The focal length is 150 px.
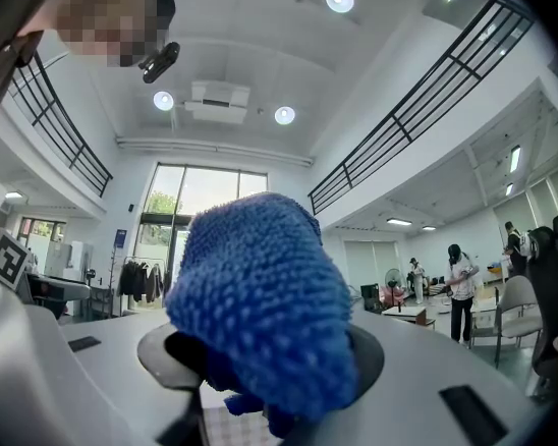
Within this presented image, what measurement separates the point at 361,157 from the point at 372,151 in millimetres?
276

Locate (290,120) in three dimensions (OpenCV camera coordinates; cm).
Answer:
(34.9, -259.1, 350.7)

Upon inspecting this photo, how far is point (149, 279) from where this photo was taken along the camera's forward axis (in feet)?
7.599

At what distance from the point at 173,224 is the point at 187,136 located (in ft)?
8.963

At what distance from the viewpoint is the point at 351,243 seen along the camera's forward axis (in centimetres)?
496.4

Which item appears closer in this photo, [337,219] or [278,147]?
[337,219]

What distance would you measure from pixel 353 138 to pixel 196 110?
3.892 metres

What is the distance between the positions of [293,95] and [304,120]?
2.927ft

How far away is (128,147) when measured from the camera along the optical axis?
2.933m

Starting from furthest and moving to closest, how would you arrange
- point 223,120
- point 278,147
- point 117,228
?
point 278,147 → point 223,120 → point 117,228

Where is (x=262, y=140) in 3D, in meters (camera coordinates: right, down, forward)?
(-0.512, -2.766, 4.734)

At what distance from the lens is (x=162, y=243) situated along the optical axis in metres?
3.114

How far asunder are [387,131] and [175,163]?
17.534ft

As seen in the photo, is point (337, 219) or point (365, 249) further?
point (365, 249)

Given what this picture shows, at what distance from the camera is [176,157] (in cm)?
369.2

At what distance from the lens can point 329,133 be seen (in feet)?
12.926

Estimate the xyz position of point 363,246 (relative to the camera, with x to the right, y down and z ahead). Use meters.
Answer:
(2.965, 0.831, 5.133)

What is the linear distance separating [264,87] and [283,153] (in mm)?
1961

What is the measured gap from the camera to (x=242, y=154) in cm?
420.7

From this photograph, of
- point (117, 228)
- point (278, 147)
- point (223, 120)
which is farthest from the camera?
point (278, 147)

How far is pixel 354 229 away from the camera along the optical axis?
5.093 m

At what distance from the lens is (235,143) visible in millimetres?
4315

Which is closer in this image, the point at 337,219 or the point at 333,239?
the point at 337,219
